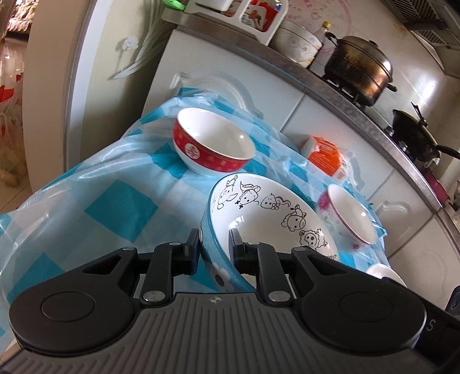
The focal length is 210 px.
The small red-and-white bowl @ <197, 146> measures 10.5cm across.
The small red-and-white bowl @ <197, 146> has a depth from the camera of 23.2cm.
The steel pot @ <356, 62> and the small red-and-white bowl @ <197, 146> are 70.6cm apart.
